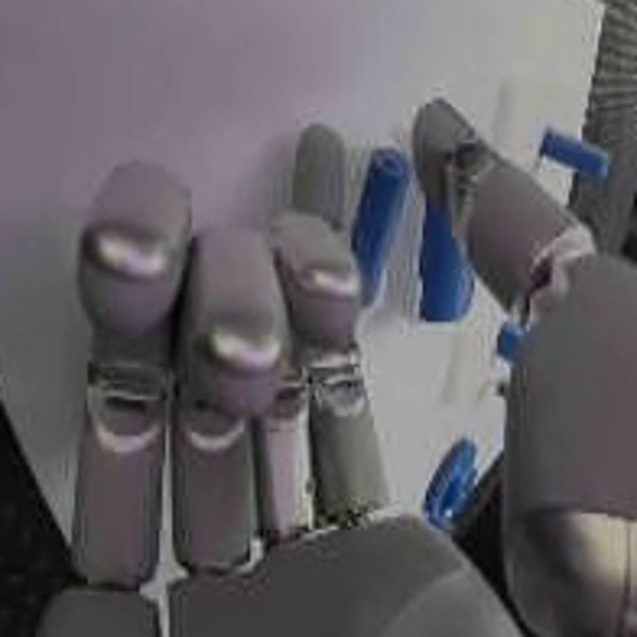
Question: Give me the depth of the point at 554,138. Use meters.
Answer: 0.225 m

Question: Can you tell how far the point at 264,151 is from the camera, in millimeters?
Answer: 125 mm

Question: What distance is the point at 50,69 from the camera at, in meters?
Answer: 0.081 m

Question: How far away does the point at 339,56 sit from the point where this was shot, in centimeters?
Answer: 12.8 cm

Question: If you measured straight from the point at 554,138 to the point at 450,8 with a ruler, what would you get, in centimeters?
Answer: 11.8 cm

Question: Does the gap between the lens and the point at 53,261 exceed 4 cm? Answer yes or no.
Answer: Yes

